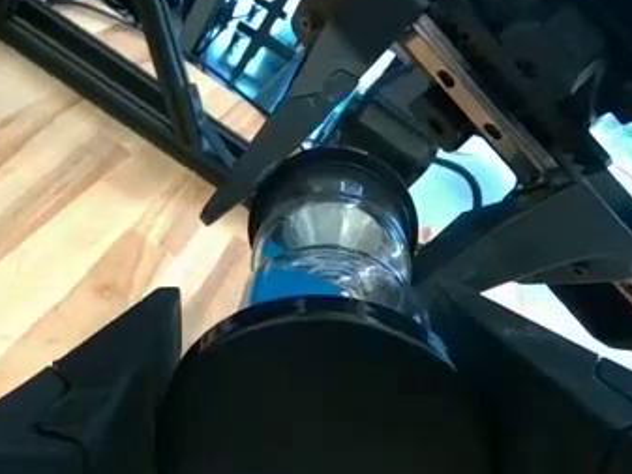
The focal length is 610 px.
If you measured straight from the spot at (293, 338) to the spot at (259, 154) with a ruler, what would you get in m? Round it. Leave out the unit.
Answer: 0.08
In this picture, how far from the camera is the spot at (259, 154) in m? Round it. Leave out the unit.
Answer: 0.15
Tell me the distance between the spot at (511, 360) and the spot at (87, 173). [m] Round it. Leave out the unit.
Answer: 0.44
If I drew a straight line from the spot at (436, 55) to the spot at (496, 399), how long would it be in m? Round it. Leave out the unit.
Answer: 0.11
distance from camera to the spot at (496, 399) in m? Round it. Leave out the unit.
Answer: 0.08
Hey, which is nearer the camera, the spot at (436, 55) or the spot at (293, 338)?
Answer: spot at (293, 338)
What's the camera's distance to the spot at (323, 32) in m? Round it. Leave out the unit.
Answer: 0.15
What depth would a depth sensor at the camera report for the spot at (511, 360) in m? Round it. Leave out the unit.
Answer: 0.08
